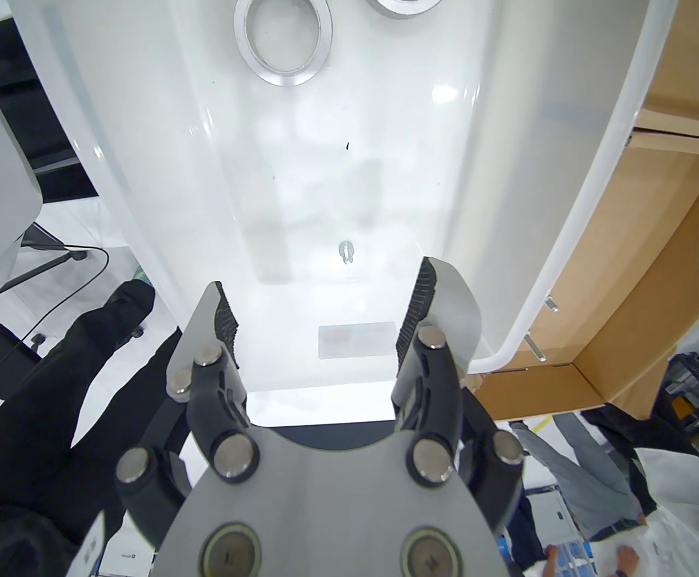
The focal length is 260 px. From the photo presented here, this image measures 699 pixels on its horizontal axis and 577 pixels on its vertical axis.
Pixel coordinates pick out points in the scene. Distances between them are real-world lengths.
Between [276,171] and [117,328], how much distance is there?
94.6cm

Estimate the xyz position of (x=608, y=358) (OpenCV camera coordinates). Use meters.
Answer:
(0.349, 0.101, 0.311)

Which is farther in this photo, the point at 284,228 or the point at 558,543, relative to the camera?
the point at 558,543

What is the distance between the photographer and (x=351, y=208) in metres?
0.20

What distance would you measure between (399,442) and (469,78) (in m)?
0.20

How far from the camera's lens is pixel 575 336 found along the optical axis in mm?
321

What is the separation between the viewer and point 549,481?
418.2 cm

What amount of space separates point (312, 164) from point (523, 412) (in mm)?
376

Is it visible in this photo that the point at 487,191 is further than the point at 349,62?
Yes

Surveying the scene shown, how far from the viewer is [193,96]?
0.15 m

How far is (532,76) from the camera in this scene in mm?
150

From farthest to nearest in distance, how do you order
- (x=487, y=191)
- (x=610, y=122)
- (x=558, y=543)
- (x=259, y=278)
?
(x=558, y=543) → (x=259, y=278) → (x=487, y=191) → (x=610, y=122)

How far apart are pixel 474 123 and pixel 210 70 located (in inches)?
6.51

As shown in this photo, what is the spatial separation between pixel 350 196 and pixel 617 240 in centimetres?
26.6

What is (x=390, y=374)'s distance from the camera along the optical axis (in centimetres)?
17.7

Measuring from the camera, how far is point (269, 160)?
17.8cm

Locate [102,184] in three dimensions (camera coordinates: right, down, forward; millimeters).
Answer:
(-86, -35, 94)

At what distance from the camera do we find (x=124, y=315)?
0.86 meters

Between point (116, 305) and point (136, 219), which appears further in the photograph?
point (116, 305)

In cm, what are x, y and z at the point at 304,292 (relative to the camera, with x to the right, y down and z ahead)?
(-3.3, 1.2, 25.6)

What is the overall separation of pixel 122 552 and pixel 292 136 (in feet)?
17.69

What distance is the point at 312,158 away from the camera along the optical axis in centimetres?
17.8

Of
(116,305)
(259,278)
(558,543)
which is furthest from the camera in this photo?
(558,543)
